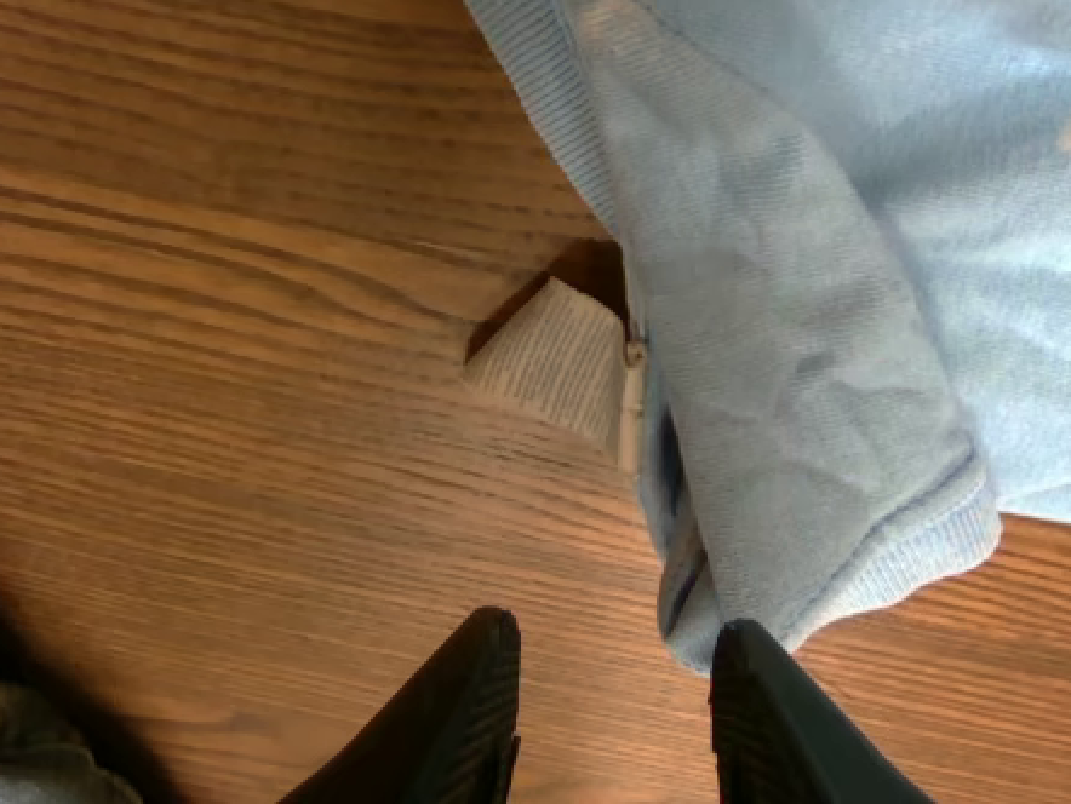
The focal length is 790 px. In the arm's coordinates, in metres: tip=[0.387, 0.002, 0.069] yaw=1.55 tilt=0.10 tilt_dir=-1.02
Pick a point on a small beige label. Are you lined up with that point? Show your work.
Small beige label: pixel (551, 364)
Spot straight below the gripper: (644, 376)
Gap right in the image ≈ -0.019 m
Gap up in the image ≈ 0.000 m
Image right, in the arm's axes = (cos(yaw), sin(yaw)) = (cos(1.55), sin(1.55)) = (0.021, 1.000)
Image up, in the arm's axes = (-sin(yaw), cos(yaw)) = (-1.000, 0.021)
Move = gap right × image right + gap up × image up = -0.019 × (0.021, 1.000) + 0.000 × (-1.000, 0.021) = (0.000, -0.019) m
New position = tip + move = (0.387, 0.002) + (0.000, -0.019) = (0.387, -0.017) m
Distance to move = √(0.000² + (-0.019)²) = 0.019 m
Lined up (within 0.02 m)? 0.019 < 0.02, so yes
